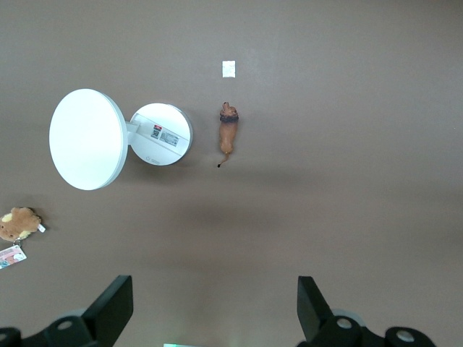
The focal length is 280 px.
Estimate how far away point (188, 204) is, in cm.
59.1
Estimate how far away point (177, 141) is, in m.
0.535
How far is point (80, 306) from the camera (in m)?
0.647
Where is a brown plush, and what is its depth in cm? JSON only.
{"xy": [22, 222], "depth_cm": 56.5}
